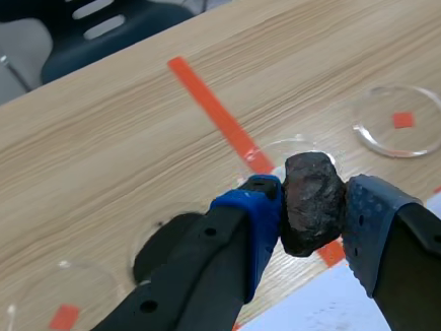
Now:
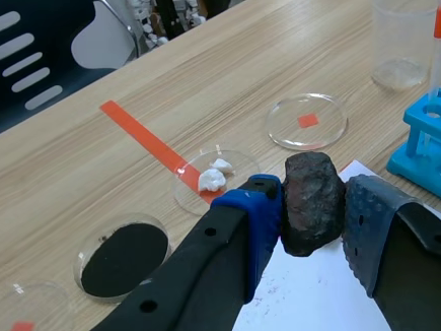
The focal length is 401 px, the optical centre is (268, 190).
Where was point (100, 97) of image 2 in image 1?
[169, 51]
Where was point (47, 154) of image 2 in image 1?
[107, 111]
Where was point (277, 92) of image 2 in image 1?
[369, 77]
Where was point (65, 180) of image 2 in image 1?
[124, 145]
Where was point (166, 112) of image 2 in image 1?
[240, 81]
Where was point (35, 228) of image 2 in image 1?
[89, 198]
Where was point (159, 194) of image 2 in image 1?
[224, 181]
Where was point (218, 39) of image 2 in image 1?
out of view
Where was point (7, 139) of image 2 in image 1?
[67, 86]
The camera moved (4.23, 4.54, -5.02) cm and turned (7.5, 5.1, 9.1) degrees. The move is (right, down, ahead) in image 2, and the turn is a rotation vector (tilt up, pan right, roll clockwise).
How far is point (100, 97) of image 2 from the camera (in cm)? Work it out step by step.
Match in image 1: (169, 51)
Lens distortion: small
With the camera's turn undone = (169, 51) rotated by (-7.5, -5.1, -9.1) degrees = (118, 124)
Parallax in y = 124 - 97 = 27 px
Pixels from centre = 124 - 190 = -66 px
Depth = (focal length × move down - pixels from centre × move ahead) / parallax = (401 × 4.54 - (-66) × (-5.02)) / 27 = (1820.54 - 331.32) / 27 = 1489.22 / 27 = 55.2 cm
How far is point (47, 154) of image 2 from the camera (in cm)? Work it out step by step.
Match in image 1: (107, 111)
Lens distortion: small
With the camera's turn undone = (107, 111) rotated by (-7.5, -5.1, -9.1) degrees = (60, 192)
Parallax in y = 192 - 154 = 38 px
Pixels from centre = 192 - 190 = 2 px
Depth = (focal length × move down - pixels from centre × move ahead) / parallax = (401 × 4.54 - 2 × (-5.02)) / 38 = (1820.54 - (-10.04)) / 38 = 1830.58 / 38 = 48.2 cm
